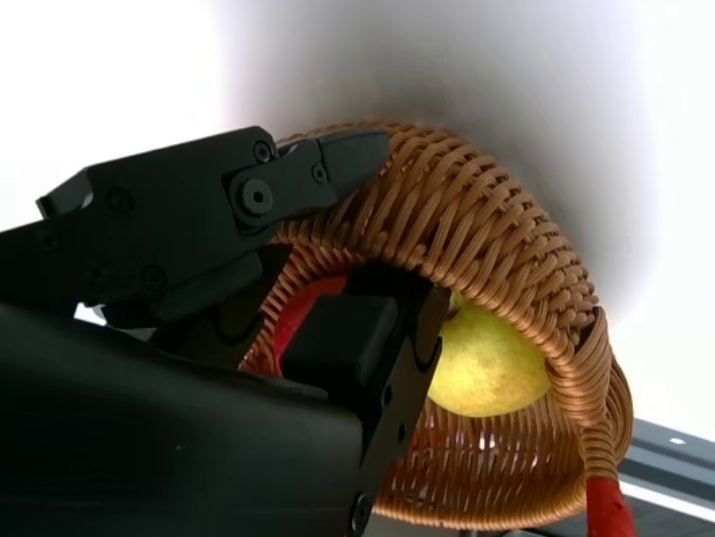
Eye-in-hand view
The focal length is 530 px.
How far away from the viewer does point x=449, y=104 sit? The distance between the lens and point x=449, y=104 is 19.8cm.
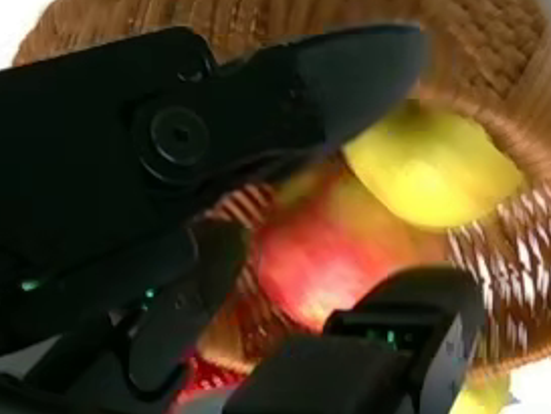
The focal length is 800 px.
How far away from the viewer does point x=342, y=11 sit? The distance between the lens and point x=342, y=11 is 17.2cm.
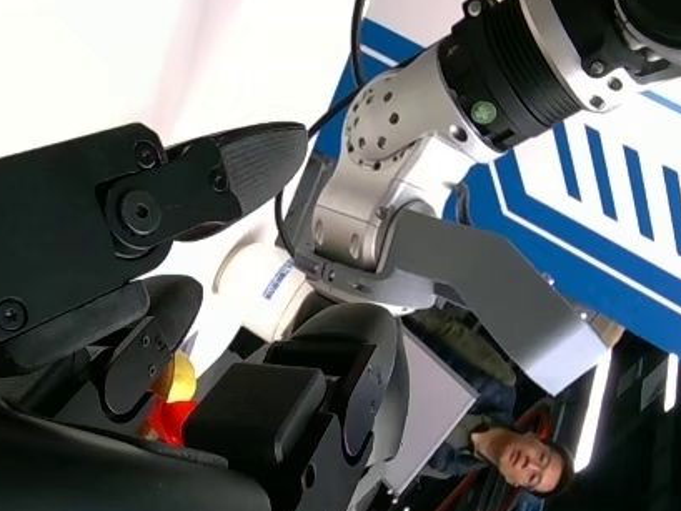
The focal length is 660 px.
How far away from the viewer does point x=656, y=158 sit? The distance between the lens and point x=656, y=158 is 111.8cm.
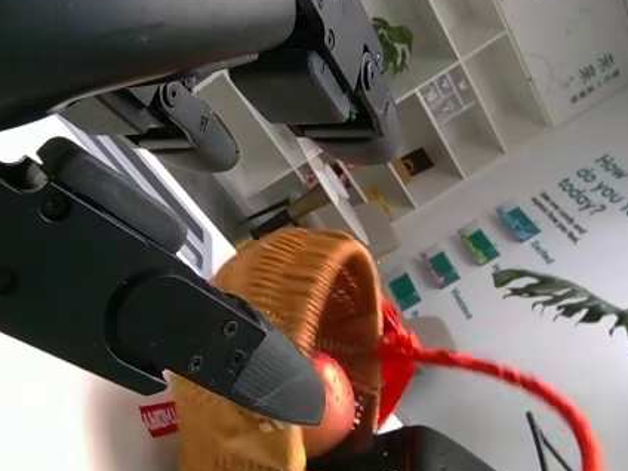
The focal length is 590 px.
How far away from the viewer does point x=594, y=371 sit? The distance between the lens and point x=594, y=371 is 280.5cm.
